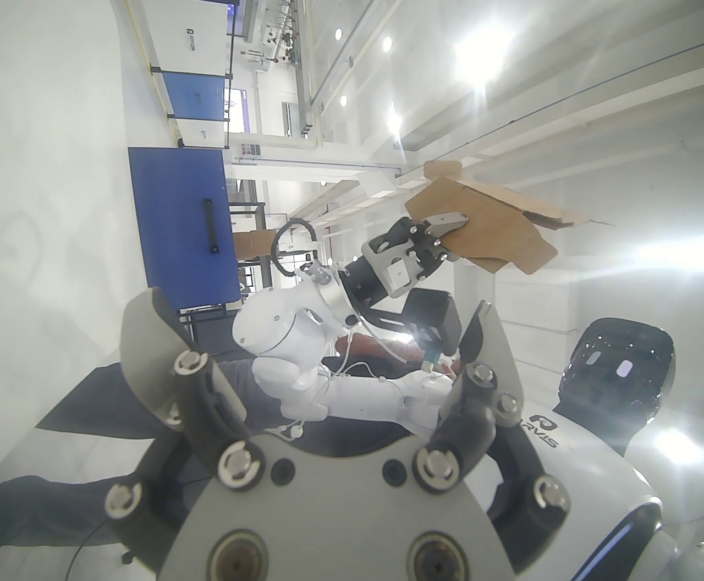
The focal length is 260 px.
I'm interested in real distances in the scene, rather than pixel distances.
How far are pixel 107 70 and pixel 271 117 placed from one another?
6.913 metres

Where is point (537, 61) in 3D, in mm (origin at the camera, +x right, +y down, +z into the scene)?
(2780, -3241, 3411)

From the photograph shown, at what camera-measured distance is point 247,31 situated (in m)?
5.269

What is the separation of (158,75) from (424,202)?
5241 mm

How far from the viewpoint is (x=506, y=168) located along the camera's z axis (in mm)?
4645

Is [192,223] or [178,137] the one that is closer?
[192,223]

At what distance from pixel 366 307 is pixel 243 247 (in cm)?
65.5

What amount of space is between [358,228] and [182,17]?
552.6cm

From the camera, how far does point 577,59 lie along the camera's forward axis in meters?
3.092

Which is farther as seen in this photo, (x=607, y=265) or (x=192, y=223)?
(x=607, y=265)

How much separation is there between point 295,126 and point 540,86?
5049 mm

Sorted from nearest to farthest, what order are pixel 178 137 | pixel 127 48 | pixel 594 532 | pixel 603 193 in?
pixel 594 532 → pixel 127 48 → pixel 603 193 → pixel 178 137

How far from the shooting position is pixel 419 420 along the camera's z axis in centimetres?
56.1

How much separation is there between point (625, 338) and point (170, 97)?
18.985 feet

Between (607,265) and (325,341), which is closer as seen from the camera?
(325,341)

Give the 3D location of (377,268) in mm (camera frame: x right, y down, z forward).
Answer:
(36, -22, 268)

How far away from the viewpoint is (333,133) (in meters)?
6.456

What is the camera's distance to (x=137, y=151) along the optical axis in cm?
58.5

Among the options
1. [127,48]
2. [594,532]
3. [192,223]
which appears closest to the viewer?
[594,532]

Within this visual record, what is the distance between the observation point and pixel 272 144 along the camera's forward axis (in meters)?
5.820

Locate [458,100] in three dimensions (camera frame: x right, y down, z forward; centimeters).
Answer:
(200.7, -325.3, 435.8)

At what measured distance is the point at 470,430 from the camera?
6.7cm

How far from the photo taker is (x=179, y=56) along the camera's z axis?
330.3cm
